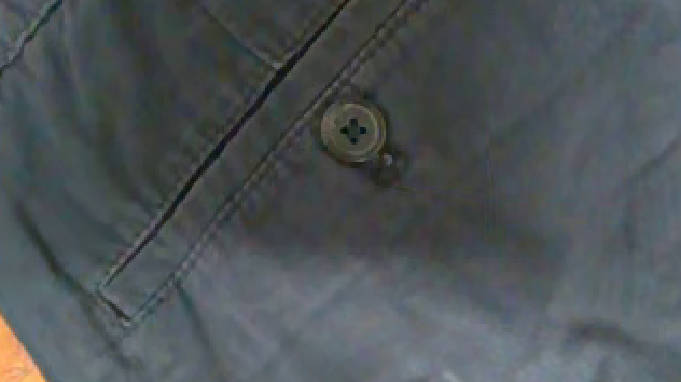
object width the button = 1.5 cm
